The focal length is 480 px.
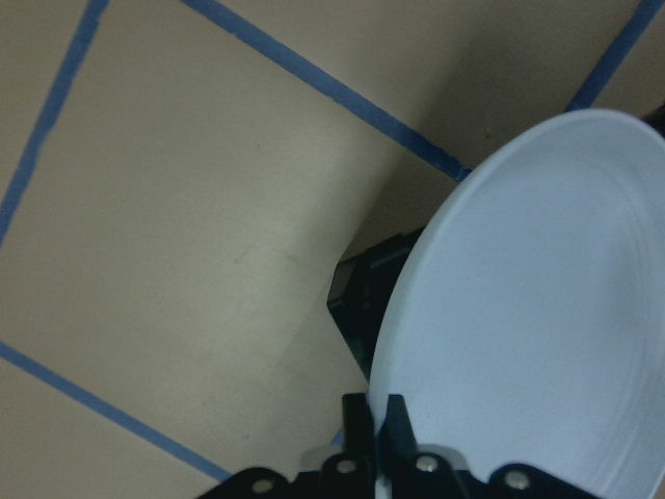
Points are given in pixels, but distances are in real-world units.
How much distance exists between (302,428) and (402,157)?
16.9 centimetres

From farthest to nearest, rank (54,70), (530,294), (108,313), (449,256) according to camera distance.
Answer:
(108,313) > (54,70) > (530,294) > (449,256)

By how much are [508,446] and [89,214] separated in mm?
246

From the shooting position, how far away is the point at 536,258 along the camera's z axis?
0.208m

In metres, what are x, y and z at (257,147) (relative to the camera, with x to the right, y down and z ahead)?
(-0.041, -0.055, 0.256)

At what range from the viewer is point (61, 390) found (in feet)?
0.960

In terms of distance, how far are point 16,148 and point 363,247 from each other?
0.198 m

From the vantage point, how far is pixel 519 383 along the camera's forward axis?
217 millimetres

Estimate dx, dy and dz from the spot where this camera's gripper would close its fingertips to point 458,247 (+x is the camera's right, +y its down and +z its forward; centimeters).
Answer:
(3.6, -5.9, 2.9)

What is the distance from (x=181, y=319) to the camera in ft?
0.913

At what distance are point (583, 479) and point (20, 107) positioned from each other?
34.4 centimetres

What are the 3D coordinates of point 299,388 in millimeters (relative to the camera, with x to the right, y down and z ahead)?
(-21, 81, 284)

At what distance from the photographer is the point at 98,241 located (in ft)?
0.890

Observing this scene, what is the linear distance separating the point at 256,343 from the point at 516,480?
0.640ft

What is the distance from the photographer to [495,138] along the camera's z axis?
0.249 m

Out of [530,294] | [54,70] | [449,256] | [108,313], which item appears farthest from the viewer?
[108,313]

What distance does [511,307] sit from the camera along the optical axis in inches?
8.16

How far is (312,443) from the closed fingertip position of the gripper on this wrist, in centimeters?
14.5

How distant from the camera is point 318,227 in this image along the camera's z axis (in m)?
0.263

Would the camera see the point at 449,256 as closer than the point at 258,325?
Yes

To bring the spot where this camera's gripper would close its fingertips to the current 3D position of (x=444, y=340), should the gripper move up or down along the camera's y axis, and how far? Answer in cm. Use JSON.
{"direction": "up", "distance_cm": 2.2}

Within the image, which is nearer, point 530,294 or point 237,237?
point 530,294

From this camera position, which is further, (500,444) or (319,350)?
(319,350)

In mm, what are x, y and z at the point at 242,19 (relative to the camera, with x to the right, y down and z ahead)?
(-47, -117, 244)

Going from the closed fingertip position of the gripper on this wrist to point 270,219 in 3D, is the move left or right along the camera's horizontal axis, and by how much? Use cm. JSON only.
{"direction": "left", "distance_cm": 4.8}

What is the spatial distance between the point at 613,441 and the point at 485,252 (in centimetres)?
12.8

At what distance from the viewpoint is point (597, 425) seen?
0.775 feet
